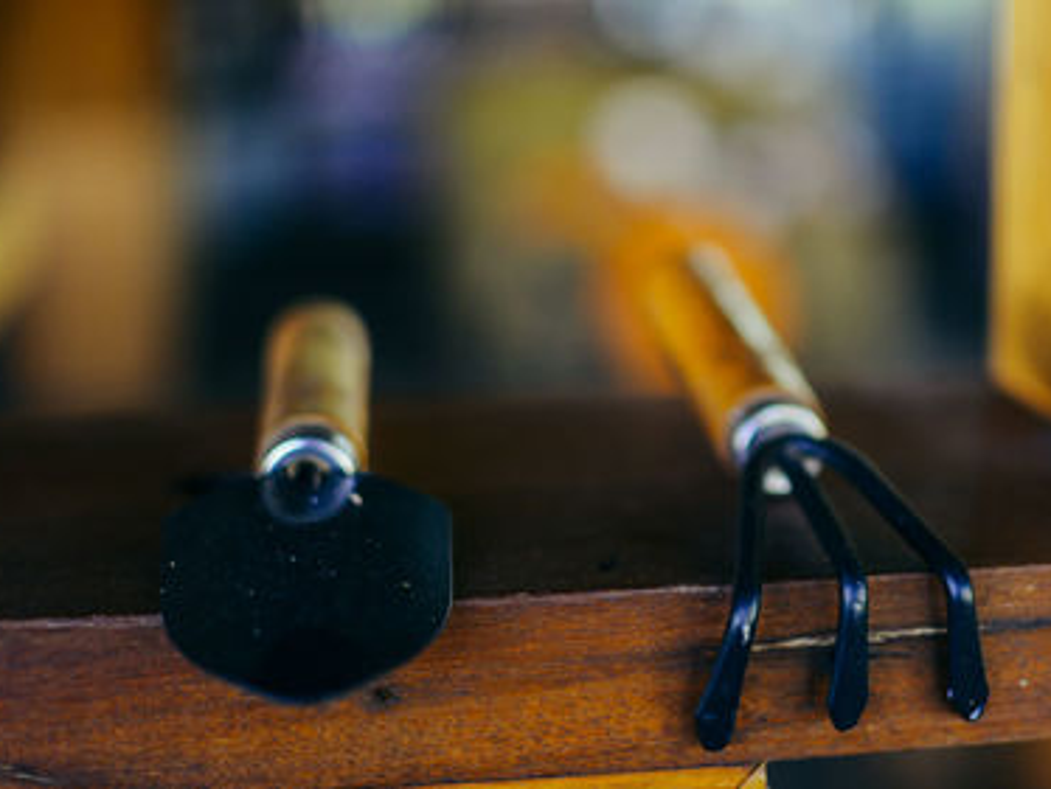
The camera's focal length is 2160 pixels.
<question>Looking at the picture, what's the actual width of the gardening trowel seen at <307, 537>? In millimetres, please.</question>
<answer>50 millimetres</answer>
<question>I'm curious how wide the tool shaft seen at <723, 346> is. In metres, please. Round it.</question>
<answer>0.02 metres</answer>
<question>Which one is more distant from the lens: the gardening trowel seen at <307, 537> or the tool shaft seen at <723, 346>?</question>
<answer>the tool shaft</answer>
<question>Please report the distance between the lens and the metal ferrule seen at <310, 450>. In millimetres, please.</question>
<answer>399 millimetres</answer>
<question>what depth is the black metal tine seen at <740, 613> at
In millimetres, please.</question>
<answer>373 millimetres</answer>
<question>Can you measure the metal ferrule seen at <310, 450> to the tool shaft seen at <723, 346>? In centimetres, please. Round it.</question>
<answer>10 centimetres</answer>
